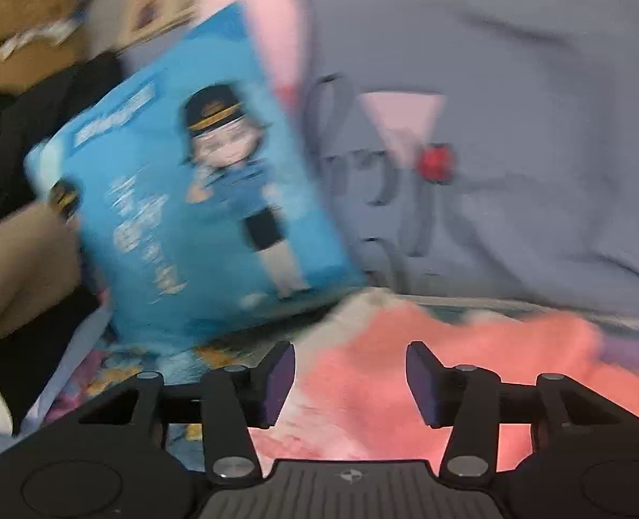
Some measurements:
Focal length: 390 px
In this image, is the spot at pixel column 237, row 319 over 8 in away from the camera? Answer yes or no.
yes
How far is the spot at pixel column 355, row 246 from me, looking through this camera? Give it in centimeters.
49.9 cm
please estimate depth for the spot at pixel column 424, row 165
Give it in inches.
17.0 in
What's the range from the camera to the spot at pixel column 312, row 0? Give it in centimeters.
46.5 cm
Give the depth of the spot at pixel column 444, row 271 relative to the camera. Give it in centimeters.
44.3 cm
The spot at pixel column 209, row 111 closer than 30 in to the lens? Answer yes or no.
yes
